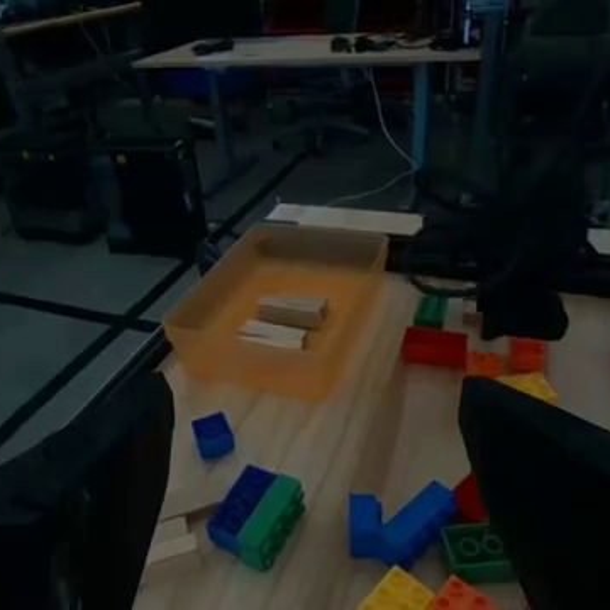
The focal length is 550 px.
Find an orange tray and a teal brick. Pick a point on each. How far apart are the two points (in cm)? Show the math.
Orange tray: at (290, 260), depth: about 76.1 cm
Teal brick: at (275, 517), depth: about 39.9 cm
Difference across the image: about 22.1 cm
Depth difference = 76.1 - 39.9 = 36.2 cm
Straight-line distance = sqrt(difference across the image^2 + depth difference^2) = sqrt(22.1^2 + 36.2^2) = 42.4 cm
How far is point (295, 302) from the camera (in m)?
0.646
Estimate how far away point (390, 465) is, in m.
0.467
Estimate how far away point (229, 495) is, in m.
0.428
